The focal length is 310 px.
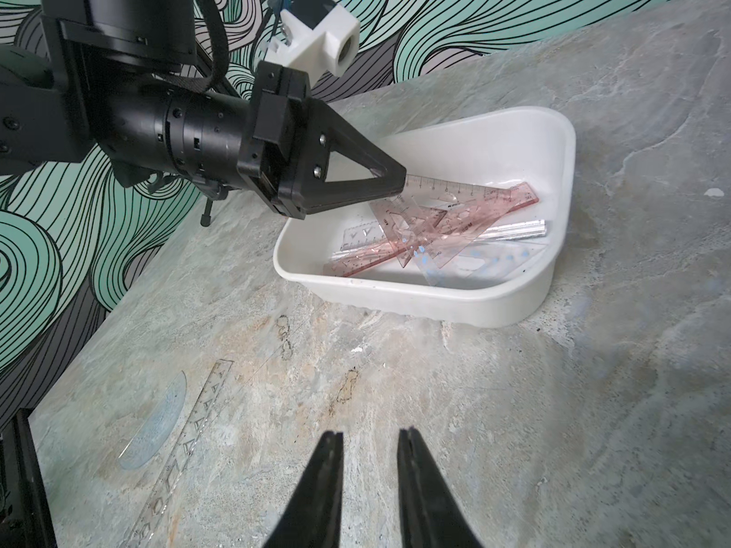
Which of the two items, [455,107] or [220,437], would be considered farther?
[455,107]

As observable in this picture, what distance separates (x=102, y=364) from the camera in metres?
0.501

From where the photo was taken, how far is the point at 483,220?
263 mm

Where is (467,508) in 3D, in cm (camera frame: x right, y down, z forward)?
(5.8, 12.5, 17.7)

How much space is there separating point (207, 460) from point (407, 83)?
19.69 inches

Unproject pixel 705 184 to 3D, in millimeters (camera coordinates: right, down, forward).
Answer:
(221, -54, 200)

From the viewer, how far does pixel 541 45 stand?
0.346 metres

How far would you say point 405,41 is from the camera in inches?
19.04

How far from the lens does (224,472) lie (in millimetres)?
269

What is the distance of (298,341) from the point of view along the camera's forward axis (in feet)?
0.992

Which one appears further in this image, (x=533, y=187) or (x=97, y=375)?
(x=97, y=375)

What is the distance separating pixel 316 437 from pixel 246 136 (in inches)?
8.20

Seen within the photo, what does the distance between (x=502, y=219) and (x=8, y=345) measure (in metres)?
0.832

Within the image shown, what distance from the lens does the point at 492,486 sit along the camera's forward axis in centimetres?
17.7

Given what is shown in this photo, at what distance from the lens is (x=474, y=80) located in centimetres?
37.5

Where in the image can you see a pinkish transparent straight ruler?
[464, 188]

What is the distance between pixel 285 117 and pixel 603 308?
0.740ft

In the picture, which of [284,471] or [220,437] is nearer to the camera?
[284,471]
